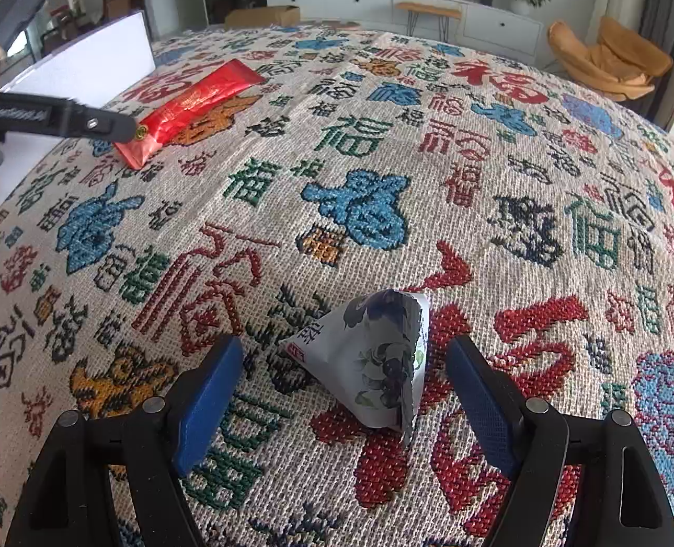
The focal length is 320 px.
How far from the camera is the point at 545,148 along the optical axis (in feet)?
0.659

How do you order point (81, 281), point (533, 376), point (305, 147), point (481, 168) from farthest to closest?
point (305, 147) → point (481, 168) → point (81, 281) → point (533, 376)

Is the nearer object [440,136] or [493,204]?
[493,204]

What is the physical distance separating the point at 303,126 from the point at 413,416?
0.201 metres

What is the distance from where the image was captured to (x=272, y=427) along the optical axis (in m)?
0.103

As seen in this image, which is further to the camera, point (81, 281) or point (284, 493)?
point (81, 281)

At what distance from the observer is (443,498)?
86mm

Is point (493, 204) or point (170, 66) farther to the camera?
point (170, 66)

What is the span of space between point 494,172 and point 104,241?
0.242 m

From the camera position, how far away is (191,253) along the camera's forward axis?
0.150 m

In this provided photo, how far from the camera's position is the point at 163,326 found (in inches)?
4.96

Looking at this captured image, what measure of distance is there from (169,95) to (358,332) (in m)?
0.340

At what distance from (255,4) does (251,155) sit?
3295 millimetres

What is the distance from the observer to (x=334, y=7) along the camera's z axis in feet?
6.726

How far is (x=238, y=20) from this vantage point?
2.112m

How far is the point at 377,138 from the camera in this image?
200 mm

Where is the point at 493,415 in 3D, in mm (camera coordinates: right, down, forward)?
(40, 37, 71)

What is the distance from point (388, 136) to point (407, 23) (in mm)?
2626

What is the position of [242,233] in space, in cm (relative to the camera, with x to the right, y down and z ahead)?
(-4.7, -2.0, 15.7)

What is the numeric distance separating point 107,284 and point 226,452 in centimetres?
10.9

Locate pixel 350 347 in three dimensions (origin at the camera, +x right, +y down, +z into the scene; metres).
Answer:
(0.004, 0.021, 0.090)

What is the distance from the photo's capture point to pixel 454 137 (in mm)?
206

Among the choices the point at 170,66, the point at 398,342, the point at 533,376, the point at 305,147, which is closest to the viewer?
the point at 398,342
